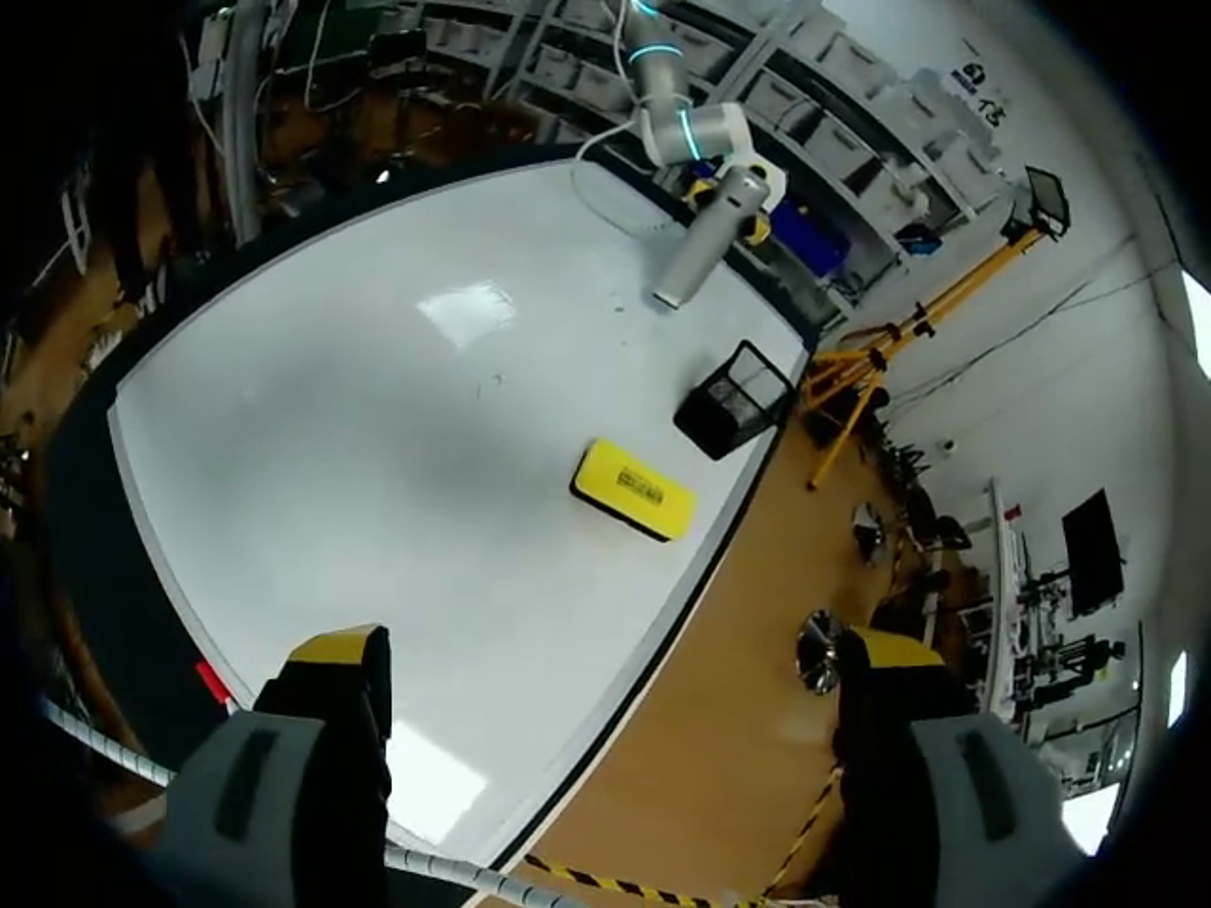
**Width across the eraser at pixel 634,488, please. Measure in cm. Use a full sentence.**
For the eraser at pixel 634,488, the width is 5.4 cm.

